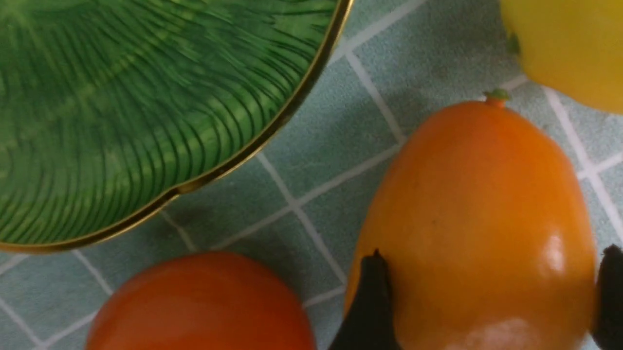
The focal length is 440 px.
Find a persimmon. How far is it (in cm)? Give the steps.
Position in the image: (200, 306)
Endpoints: (109, 300), (298, 300)
Size in pixels = 298 - 109 = 189 px
Real size ≈ 6.3 cm
Distance from the camera = focal length · real size / size in pixels = 440 · 6.3 / 189 = 14.7 cm
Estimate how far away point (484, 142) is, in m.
0.111
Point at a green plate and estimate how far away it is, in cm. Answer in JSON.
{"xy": [122, 112], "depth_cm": 16.7}
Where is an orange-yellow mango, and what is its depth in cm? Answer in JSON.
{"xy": [477, 218], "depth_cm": 10.6}
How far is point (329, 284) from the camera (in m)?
0.184
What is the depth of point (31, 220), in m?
0.158
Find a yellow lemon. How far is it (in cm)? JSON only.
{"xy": [569, 44], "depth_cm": 10.2}
